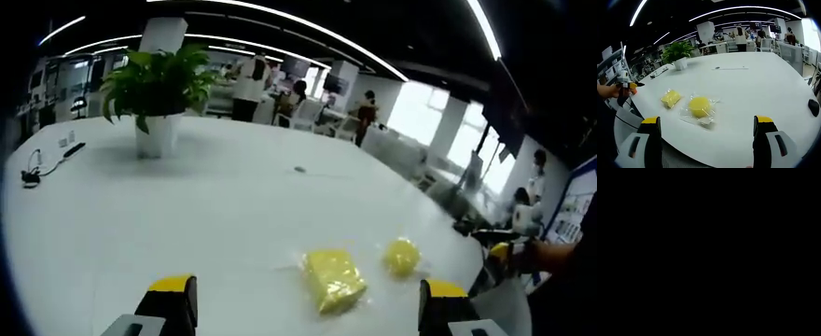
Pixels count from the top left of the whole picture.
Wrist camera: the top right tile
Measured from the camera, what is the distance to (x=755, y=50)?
2346mm

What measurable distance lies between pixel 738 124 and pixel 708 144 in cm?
11.2

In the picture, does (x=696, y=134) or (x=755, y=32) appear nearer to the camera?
(x=696, y=134)

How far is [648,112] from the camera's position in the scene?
1.124ft

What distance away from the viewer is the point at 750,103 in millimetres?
266

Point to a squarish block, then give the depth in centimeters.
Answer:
[671,97], 36.0 centimeters

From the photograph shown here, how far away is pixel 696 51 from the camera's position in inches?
186.83

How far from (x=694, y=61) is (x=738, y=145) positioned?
3.572ft

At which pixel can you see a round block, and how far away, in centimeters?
(699, 106), 26.6 centimeters

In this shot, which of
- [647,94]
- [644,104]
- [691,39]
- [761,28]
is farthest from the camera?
[691,39]

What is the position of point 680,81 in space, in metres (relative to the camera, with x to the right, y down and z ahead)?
(-0.226, -0.016, 0.587)

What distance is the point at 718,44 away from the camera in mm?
2836

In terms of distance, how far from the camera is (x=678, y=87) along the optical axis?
1.684ft

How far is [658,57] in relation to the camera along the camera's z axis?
5.048m

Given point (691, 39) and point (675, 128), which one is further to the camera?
point (691, 39)

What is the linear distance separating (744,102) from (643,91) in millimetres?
952

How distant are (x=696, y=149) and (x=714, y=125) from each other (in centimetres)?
9.9

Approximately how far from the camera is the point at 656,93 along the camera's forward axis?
1.703 feet

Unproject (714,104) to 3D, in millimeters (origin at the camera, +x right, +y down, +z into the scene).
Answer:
(22, 85, 313)
